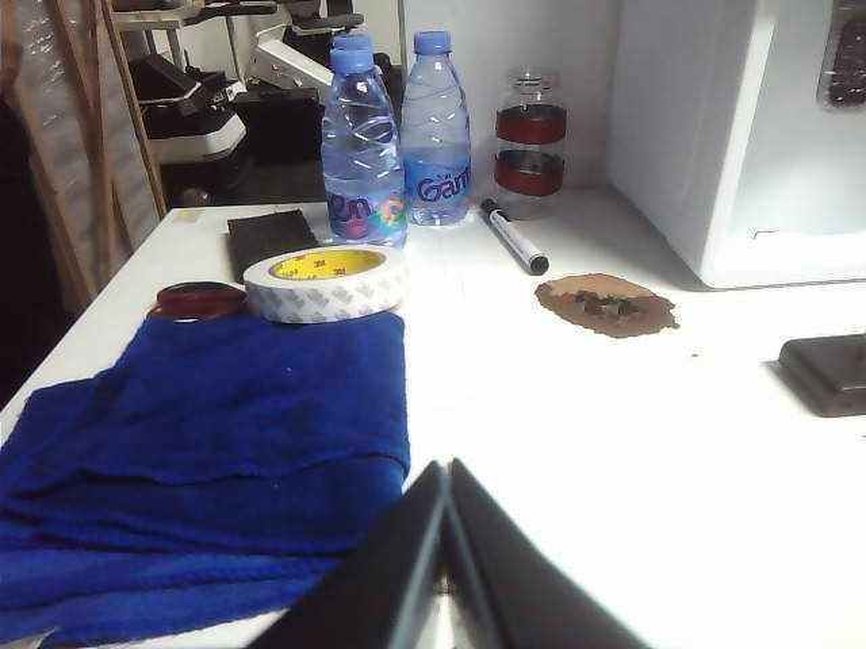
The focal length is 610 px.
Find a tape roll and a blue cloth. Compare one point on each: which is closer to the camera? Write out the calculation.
Tape roll: pixel (341, 283), depth ≈ 39.8 cm
Blue cloth: pixel (187, 486), depth ≈ 30.1 cm
Depths: 30.1 < 39.8
Answer: blue cloth
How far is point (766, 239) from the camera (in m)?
0.48
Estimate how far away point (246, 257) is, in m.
0.52
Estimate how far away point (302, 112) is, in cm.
328.9
